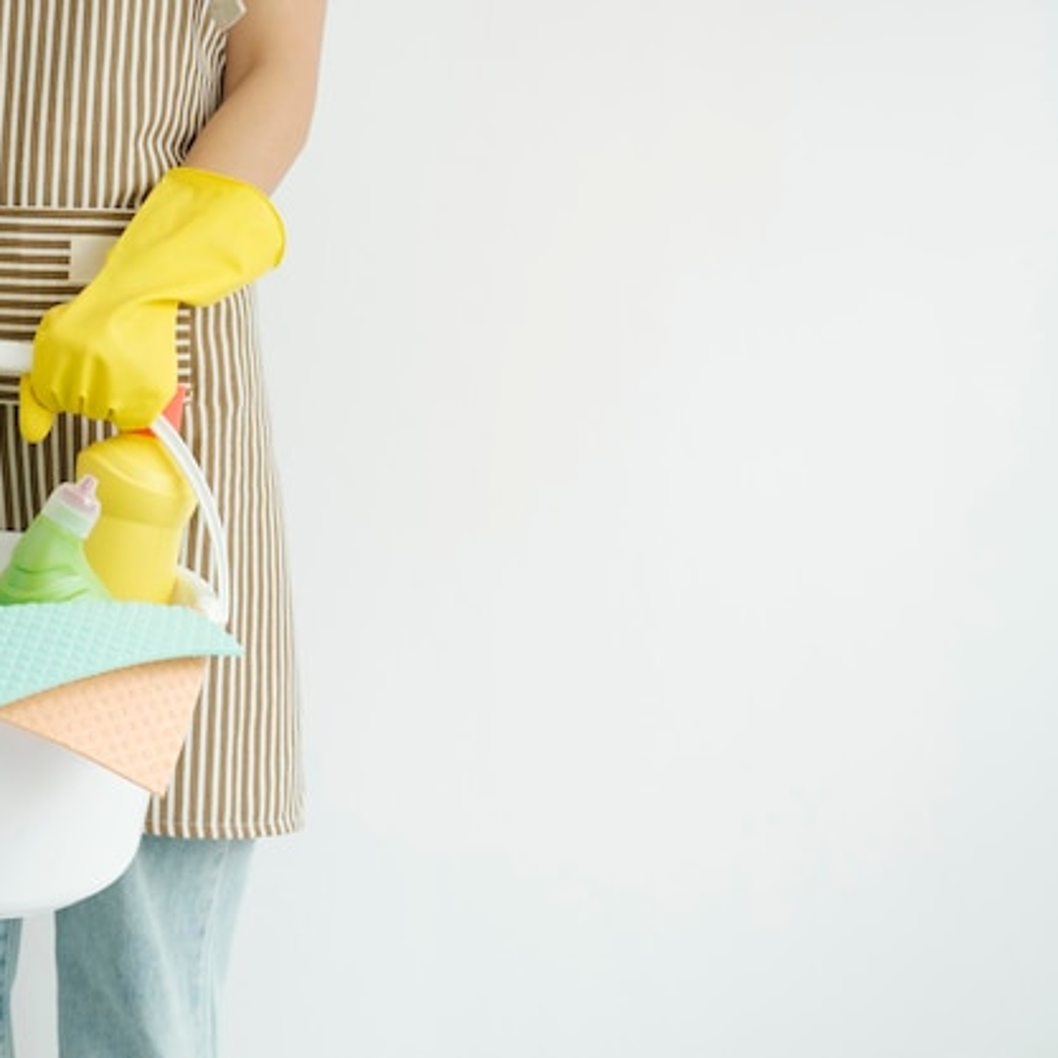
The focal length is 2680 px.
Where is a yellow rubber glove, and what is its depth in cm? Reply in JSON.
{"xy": [145, 300], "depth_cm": 175.4}
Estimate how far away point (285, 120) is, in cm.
191.2
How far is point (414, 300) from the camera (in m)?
2.343
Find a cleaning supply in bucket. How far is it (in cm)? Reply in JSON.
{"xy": [138, 513], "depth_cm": 169.4}
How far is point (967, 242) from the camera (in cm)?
230.8
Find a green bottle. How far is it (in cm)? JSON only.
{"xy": [54, 551], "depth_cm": 161.8}
